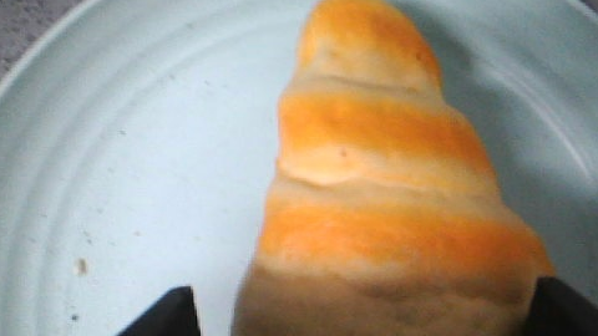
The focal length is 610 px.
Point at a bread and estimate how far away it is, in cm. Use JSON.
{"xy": [386, 289], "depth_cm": 10.6}
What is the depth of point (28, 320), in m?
0.172
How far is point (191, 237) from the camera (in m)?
0.180
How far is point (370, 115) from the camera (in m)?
0.122
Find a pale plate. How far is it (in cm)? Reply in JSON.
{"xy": [121, 152], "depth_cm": 18.4}
